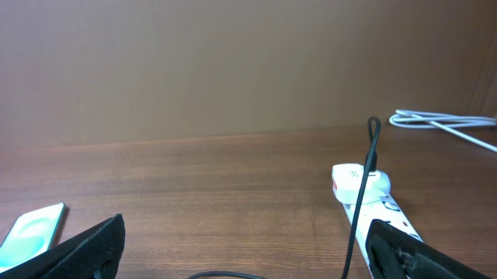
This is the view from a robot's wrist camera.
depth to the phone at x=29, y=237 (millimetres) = 365
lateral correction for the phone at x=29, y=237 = left
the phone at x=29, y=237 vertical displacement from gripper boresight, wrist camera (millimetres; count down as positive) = +212
